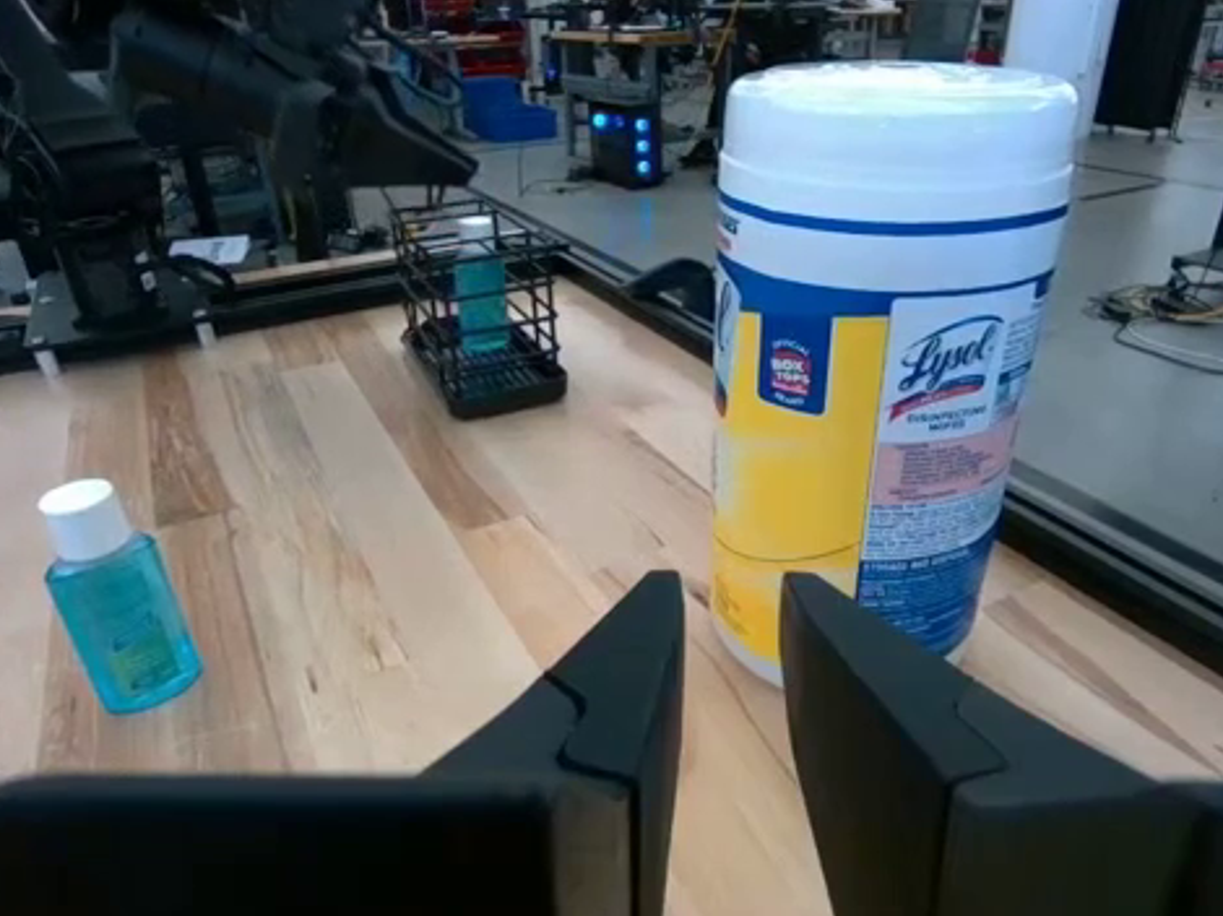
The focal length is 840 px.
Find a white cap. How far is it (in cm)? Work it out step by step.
Pixel: (81, 508)
Edge pixels: (70, 482), (99, 554)
Apparent span = sqrt((99 - 70)**2 + (554 - 482)**2) = 78 px
Actual span ~ 2.8 cm
Distance from the camera = focal length * actual span / apparent span = 840 * 2.8 / 78 = 30.2 cm
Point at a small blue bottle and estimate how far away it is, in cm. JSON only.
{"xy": [110, 584], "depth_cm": 29.4}
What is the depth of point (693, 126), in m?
5.406
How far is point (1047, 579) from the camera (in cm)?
38.2
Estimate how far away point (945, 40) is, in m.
4.281
